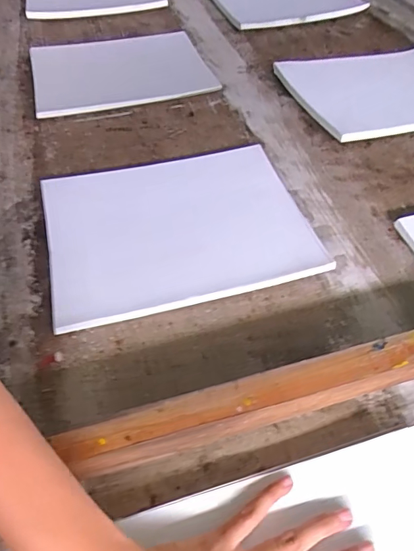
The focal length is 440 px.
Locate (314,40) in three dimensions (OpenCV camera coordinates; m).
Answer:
(0.205, -0.448, 0.817)

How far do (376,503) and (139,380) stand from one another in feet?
0.674

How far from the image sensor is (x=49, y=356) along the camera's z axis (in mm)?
397

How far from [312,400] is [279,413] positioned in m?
0.027

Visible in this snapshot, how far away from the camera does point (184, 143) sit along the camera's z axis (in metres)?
0.607

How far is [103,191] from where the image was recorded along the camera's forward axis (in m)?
0.523

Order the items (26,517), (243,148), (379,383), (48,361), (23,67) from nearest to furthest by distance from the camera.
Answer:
(26,517) → (379,383) → (48,361) → (243,148) → (23,67)

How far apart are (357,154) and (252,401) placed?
1.315 feet

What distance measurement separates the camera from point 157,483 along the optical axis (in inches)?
13.13

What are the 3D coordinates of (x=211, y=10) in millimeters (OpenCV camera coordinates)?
(10, -572, 925)

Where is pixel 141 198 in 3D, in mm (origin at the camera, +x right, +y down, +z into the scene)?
(-77, -91, 517)

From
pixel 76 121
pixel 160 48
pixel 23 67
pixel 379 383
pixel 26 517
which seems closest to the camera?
pixel 26 517

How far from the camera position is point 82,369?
39.0 cm

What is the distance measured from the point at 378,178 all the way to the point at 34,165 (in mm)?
442

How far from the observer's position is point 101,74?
32.57 inches

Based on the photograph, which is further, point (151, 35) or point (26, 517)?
point (151, 35)

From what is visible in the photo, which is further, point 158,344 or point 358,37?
point 358,37

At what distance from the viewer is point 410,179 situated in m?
0.550

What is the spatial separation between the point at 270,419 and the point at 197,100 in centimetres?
50.4

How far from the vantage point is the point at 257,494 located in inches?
12.38

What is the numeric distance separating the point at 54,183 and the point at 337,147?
1.220 ft

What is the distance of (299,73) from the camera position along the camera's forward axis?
686mm

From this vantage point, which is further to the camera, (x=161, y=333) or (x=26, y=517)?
(x=161, y=333)
